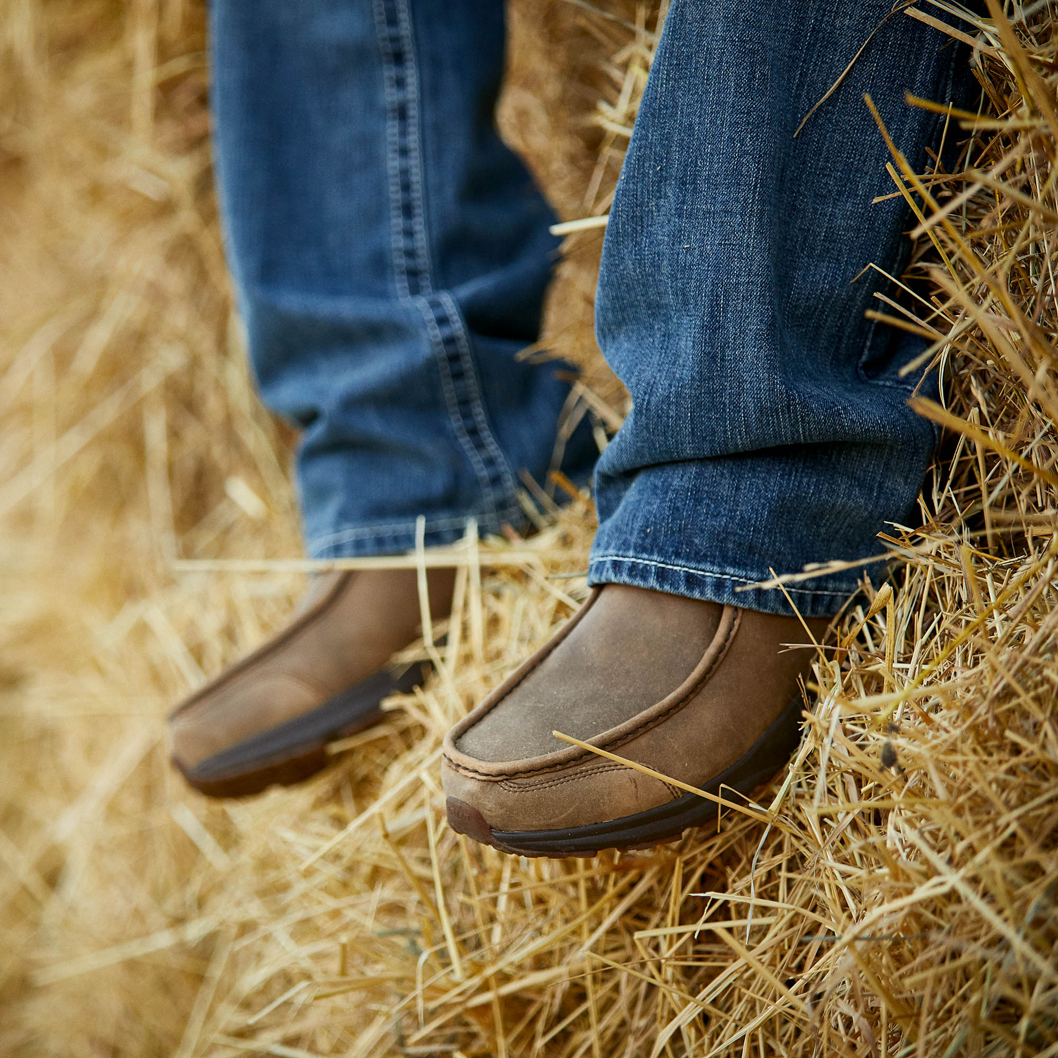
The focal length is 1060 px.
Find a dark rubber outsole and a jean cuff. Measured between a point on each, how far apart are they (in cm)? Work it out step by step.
Dark rubber outsole: at (649, 819), depth ≈ 50.7 cm
Jean cuff: at (721, 586), depth ≈ 51.9 cm
Gap in the image plane ≈ 11.6 cm
Depth gap = 51.9 − 50.7 = 1.2 cm
Distance = √(gap in the image plane² + depth gap²) = √(11.6² + 1.2²) = 11.7 cm
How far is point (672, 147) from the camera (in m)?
0.52
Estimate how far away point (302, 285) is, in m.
0.73
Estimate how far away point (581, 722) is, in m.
0.52
